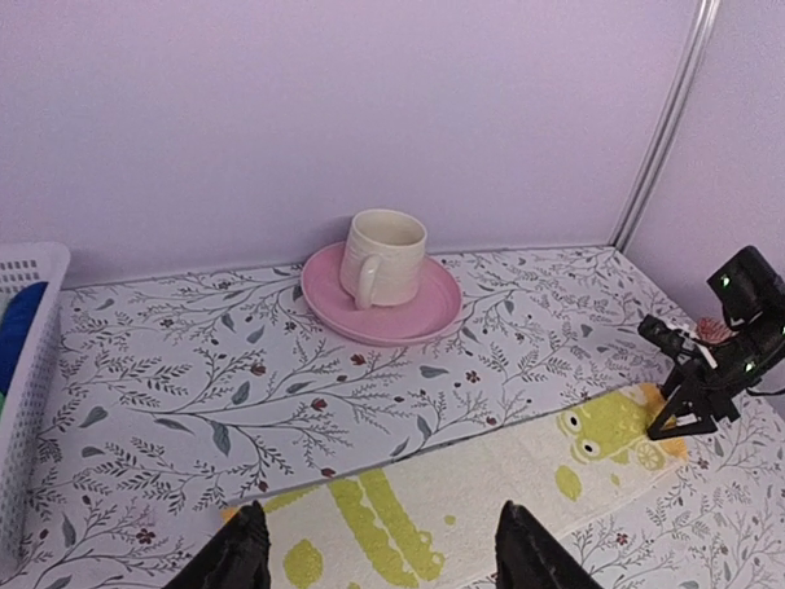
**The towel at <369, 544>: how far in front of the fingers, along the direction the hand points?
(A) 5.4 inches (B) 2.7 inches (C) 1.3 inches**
A

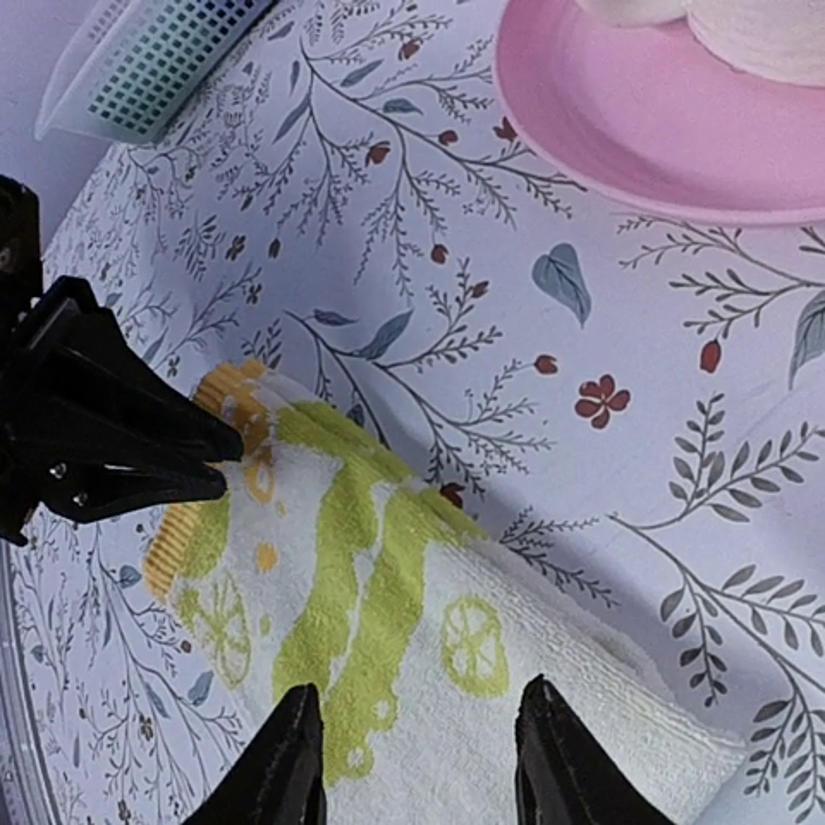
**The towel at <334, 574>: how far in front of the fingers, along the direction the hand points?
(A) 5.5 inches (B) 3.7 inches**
B

